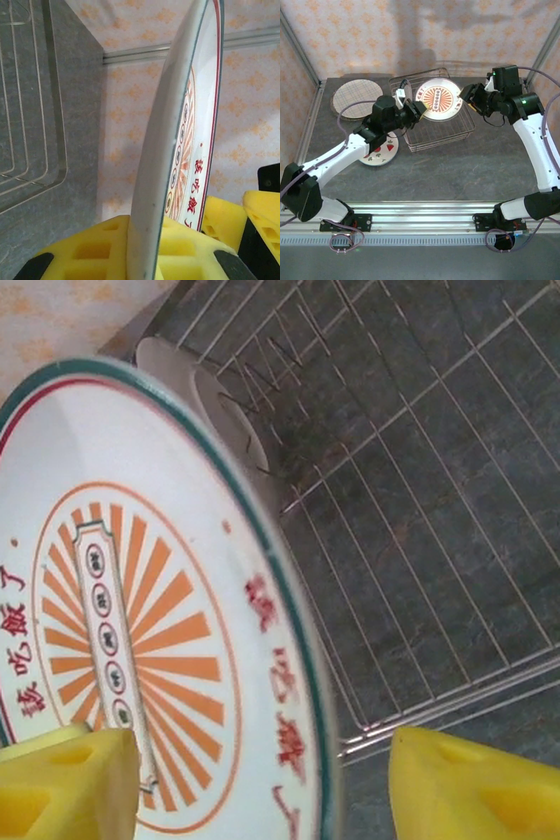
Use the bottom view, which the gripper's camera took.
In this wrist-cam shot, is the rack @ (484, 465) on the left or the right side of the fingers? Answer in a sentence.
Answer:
For alignment with the rack @ (484, 465), the direction of travel is right.
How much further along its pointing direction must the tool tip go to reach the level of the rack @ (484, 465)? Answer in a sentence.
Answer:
Only counting the approach direction, the rack @ (484, 465) is forward of the fingertip plane by 31.1 cm.
